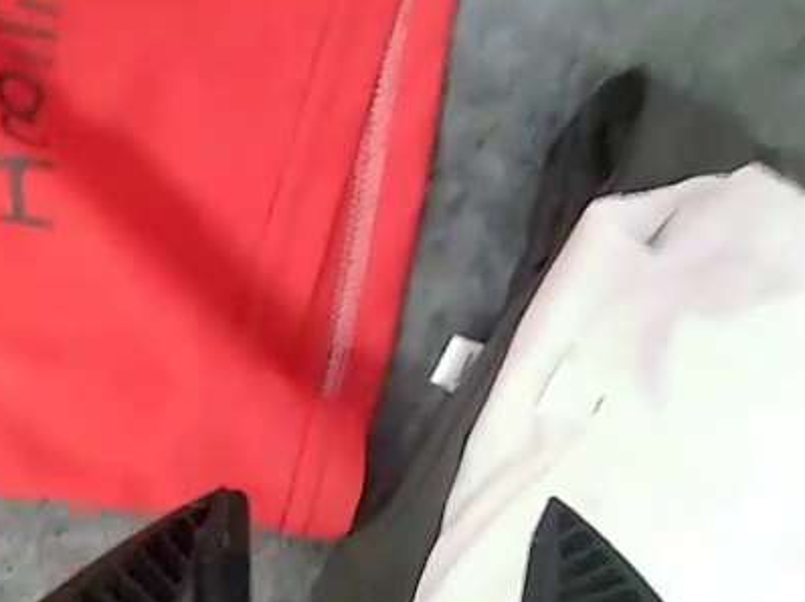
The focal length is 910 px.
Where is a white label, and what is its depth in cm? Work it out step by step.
Location: (460, 354)
Edges: (440, 386), (468, 339)
Apparent span = sqrt((468 - 440)^2 + (386 - 339)^2) = 55 px
Actual span: about 1.5 cm
Distance from the camera = focal length * actual span / apparent span = 910 * 1.5 / 55 = 24.8 cm
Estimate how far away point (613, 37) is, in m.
0.237
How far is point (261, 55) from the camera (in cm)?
22.8
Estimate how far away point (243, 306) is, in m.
0.240
